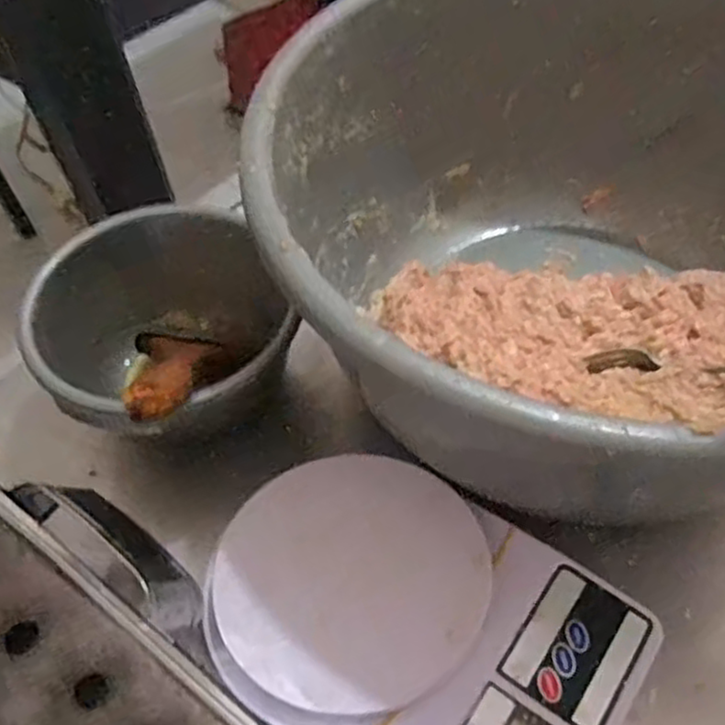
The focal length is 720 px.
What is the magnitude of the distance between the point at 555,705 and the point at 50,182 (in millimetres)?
1686

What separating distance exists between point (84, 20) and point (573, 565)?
124.6 cm

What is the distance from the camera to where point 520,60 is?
51.8 centimetres

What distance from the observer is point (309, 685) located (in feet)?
1.048

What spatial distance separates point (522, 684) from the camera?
32.6 cm

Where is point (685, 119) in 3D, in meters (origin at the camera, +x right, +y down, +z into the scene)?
(0.229, -0.168, 0.512)

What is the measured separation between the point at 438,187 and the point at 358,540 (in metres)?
0.284

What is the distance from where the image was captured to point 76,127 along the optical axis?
1366 millimetres

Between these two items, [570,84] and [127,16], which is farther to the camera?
[127,16]

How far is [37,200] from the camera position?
1743 millimetres

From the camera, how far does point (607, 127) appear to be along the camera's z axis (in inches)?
20.97

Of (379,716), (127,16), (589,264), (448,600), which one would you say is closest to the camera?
(379,716)

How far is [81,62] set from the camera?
51.65 inches

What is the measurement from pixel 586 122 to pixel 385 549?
0.354 meters

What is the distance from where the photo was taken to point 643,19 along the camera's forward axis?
485mm

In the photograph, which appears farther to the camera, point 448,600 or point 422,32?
point 422,32

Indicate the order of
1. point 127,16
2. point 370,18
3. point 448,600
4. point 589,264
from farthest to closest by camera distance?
point 127,16 > point 589,264 > point 370,18 > point 448,600

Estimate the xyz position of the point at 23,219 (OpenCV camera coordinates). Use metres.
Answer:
(-0.778, -0.319, 1.803)

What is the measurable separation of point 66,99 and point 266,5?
0.425m

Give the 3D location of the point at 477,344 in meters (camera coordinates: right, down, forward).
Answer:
(0.068, -0.009, 0.418)

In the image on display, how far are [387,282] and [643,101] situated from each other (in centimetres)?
22.2

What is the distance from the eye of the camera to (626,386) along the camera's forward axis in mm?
383

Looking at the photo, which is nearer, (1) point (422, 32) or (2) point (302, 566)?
(2) point (302, 566)
